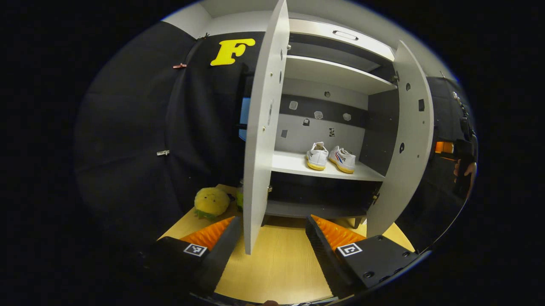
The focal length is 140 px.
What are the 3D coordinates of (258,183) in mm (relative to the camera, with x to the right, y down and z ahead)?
(-24, 59, 232)

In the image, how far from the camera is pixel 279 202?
1.712 ft

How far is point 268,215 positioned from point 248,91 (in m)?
0.739

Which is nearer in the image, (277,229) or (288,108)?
(277,229)

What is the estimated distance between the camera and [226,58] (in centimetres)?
65.5

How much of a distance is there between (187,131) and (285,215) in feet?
2.635

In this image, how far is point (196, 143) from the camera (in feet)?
2.578

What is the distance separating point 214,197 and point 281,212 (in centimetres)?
30.8

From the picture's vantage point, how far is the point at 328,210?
47.7cm

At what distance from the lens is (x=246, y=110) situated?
28.40 inches

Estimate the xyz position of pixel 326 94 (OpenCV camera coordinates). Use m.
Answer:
(0.287, -0.358, 0.606)

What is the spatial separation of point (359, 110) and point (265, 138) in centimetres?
66.0

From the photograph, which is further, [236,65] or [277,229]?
[236,65]

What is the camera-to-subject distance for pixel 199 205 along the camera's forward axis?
49.3 centimetres

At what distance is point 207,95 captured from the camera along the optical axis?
2.350ft

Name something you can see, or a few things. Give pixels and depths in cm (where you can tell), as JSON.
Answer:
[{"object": "yellow plush toy", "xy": [211, 202], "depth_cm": 52.5}, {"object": "light wooden floor", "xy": [276, 263]}, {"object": "shoe cabinet", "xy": [336, 72], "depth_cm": 41.2}]

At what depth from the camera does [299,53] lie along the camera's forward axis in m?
0.516

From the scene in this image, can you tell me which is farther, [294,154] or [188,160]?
[188,160]
